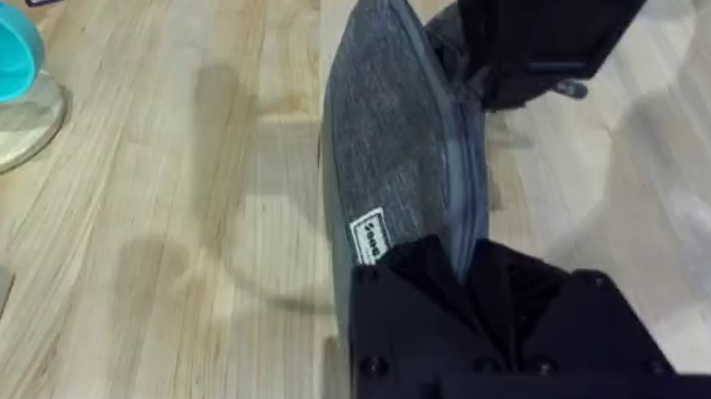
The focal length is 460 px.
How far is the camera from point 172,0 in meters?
0.40

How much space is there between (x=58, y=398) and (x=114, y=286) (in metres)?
0.06

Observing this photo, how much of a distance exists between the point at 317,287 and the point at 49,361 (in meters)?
0.14

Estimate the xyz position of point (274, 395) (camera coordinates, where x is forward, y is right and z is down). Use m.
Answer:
(0.230, -0.042, 0.101)

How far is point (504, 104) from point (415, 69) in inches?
1.86

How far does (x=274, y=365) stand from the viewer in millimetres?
238

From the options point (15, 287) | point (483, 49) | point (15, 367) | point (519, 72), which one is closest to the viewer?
point (519, 72)

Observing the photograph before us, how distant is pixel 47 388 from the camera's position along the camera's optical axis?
22.5 centimetres

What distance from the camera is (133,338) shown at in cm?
24.1

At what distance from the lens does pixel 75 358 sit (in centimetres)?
23.4

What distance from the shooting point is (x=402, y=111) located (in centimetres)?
23.2

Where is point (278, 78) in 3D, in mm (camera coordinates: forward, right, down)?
(351, -59, -93)

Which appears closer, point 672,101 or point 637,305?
point 637,305

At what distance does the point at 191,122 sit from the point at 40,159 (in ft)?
0.33

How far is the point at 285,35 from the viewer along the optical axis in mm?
379

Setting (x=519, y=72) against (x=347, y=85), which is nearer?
(x=519, y=72)

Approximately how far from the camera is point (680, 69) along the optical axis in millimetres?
381

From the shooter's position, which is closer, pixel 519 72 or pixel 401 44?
pixel 519 72

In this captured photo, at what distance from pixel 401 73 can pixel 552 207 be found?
0.463 feet

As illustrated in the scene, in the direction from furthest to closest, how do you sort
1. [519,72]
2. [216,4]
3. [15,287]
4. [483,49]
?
[216,4] → [15,287] → [483,49] → [519,72]

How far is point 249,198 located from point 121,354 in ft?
0.38

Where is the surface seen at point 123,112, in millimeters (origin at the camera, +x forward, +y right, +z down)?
(326, -167, -63)

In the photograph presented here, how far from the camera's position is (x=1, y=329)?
0.24 meters
